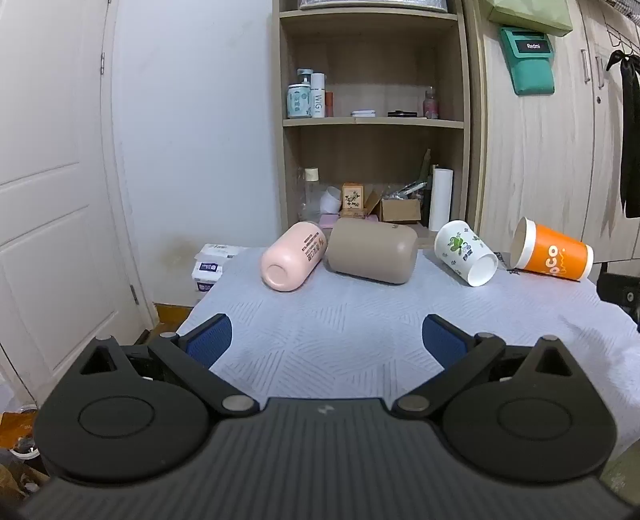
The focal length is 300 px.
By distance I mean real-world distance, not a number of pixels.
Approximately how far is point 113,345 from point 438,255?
413mm

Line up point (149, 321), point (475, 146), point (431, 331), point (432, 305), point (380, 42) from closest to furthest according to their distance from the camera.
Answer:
point (431, 331) → point (432, 305) → point (475, 146) → point (380, 42) → point (149, 321)

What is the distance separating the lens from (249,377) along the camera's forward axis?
0.758 feet

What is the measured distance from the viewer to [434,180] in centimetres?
76.9

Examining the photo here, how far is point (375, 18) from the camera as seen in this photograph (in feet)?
1.973

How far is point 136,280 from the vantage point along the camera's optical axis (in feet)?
4.091

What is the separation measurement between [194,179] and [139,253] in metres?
0.513

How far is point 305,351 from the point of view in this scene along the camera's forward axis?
0.865 ft

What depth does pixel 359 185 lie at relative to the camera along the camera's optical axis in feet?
3.057

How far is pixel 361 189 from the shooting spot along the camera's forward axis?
0.918 metres

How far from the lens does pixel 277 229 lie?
118.0cm

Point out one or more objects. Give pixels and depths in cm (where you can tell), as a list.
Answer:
- white door [52, 200]
- orange paper cup [554, 254]: 34.0 cm
- taupe cup [372, 252]: 36.4 cm
- pink cup [292, 256]: 35.0 cm
- cloth-covered table [340, 344]: 27.4 cm

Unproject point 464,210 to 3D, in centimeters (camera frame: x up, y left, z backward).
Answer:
(9.7, -37.5, -73.1)

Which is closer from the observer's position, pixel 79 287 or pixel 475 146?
pixel 475 146

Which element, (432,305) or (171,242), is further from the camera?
(171,242)

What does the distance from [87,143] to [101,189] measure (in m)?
0.212

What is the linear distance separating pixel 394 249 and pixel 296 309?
136 mm

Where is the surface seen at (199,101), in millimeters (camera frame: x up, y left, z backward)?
(580, 497, -1017)
